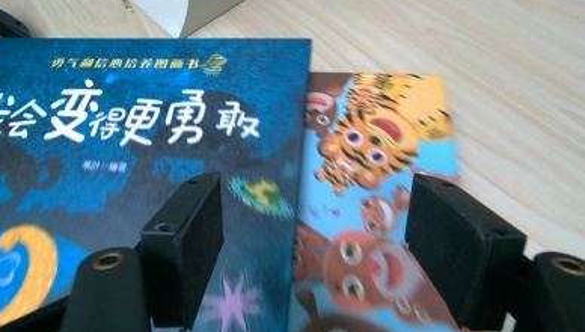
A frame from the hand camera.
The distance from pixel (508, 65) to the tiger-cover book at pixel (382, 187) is 14.1 cm.
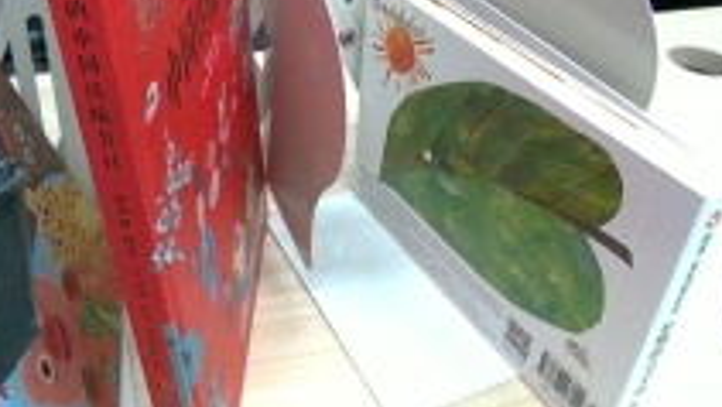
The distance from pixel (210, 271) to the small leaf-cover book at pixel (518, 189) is 12.3 cm.
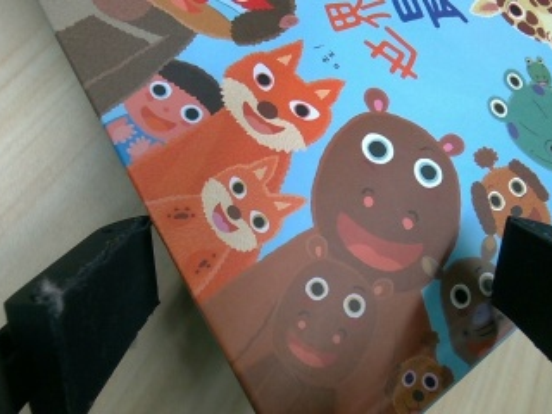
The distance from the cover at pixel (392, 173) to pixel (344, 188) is 1.4 cm.
